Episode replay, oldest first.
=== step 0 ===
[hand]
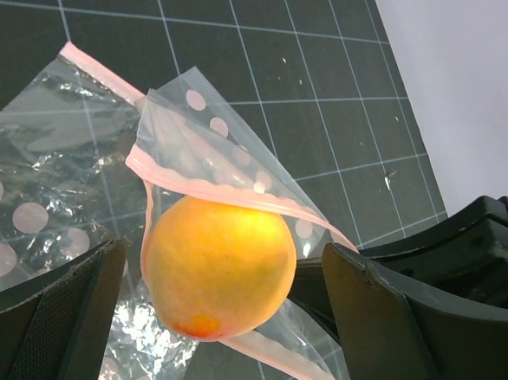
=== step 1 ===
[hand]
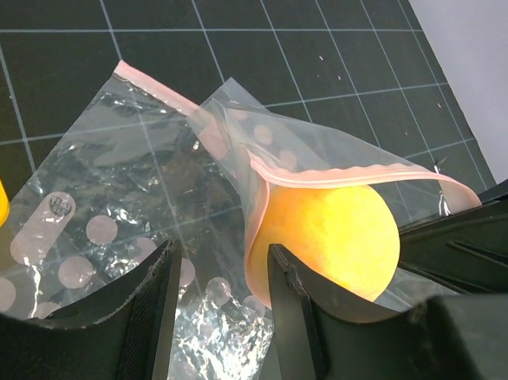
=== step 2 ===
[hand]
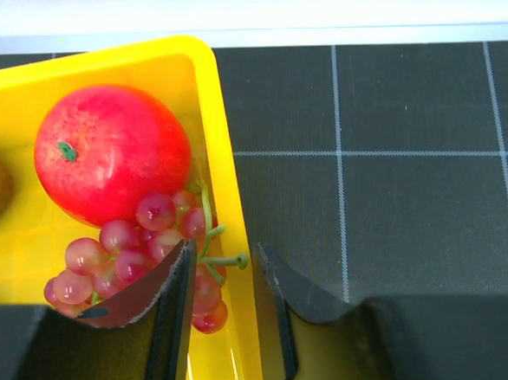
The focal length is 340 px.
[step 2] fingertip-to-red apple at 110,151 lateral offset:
left by 5.2 cm
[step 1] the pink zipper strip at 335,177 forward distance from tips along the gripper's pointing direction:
2.9 cm
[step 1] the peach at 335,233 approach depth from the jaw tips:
0.7 cm
